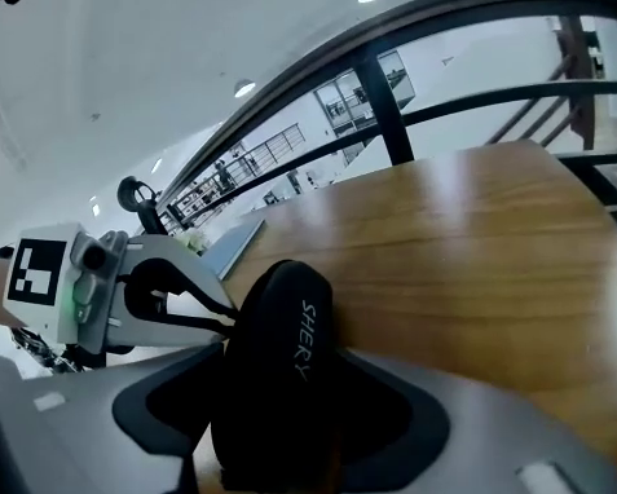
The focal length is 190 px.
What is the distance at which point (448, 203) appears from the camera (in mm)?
211

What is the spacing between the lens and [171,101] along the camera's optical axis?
2831 millimetres

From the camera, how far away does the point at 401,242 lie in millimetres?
204

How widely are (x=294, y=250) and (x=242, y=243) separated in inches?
6.11

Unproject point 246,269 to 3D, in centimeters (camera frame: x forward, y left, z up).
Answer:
(32.3, 10.6, -3.9)

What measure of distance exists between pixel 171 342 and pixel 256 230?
0.35 metres

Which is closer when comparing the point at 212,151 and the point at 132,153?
the point at 212,151

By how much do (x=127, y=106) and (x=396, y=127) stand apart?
14.056 ft

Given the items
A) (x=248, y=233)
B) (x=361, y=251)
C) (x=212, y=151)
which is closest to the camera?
(x=361, y=251)

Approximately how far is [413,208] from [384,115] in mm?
327

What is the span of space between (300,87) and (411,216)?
0.43m

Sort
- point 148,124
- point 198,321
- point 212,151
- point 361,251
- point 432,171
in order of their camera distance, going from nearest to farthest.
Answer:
point 198,321 < point 361,251 < point 432,171 < point 212,151 < point 148,124

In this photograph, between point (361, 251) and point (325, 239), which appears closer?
point (361, 251)

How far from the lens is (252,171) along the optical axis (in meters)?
5.29

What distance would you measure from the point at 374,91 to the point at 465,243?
42.0cm

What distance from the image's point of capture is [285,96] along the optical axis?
0.44 m

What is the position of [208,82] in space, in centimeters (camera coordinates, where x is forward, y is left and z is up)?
(318.1, 203.2, 363.3)

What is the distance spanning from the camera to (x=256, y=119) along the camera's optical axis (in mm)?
519

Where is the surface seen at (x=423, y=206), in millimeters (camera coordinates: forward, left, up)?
(229, -144, 51)

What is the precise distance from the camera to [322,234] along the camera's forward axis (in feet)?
0.96

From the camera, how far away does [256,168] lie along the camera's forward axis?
535.8 centimetres

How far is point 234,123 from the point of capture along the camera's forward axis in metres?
0.54

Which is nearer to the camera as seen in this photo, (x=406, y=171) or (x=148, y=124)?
(x=406, y=171)
